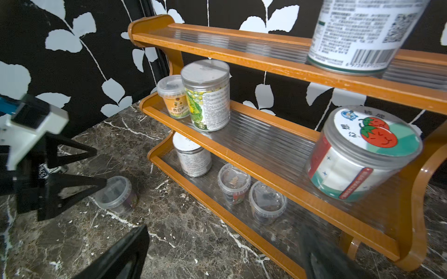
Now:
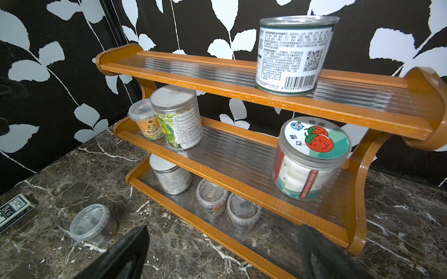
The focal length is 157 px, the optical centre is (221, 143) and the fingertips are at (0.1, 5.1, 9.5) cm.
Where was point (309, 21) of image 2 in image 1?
out of view
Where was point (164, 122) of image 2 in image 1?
[193, 100]
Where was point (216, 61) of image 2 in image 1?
[258, 35]
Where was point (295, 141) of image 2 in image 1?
[348, 132]
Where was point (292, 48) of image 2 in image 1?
[375, 9]
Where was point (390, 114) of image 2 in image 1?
out of view
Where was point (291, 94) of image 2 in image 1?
[357, 72]
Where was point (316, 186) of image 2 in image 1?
[363, 186]
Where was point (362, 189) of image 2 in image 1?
[421, 196]
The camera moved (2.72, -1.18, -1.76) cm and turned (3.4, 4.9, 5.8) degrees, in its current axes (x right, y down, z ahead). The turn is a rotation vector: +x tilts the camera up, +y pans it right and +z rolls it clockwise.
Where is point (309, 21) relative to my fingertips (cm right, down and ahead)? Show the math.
Match in image 1: out of view, so can't triangulate
Depth: about 13.7 cm
Right of the camera: about 7.7 cm
Down from the camera: about -10.0 cm
From the fingertips = (right, down, depth) - fingertips = (7.7, -10.0, 13.7) - (0.1, 5.1, 9.5) = (7.6, -15.1, 4.2) cm
Between the fingers? no
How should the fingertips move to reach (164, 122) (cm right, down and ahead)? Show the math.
Match in image 1: (193, 100)
Lens distortion: small
With the camera's turn undone = (193, 100) rotated by (-3.4, -4.9, -5.8) degrees = (176, 113)
Disparity in x = 176 - 164 = 12 px
Pixels from centre = 176 - 221 = -45 px
Depth = (focal length * move right - pixels from centre * move ahead) / disparity = (157 * 2.72 - (-45) * (-1.76)) / 12 = (427.04 - 79.2) / 12 = 347.84 / 12 = 29.0 cm
Right of the camera: about -10.6 cm
Down from the camera: about -3.6 cm
From the fingertips = (right, down, depth) - fingertips = (-10.6, -3.6, 29.0) - (0.1, 5.1, 9.5) = (-10.7, -8.7, 19.5) cm
Between the fingers? no
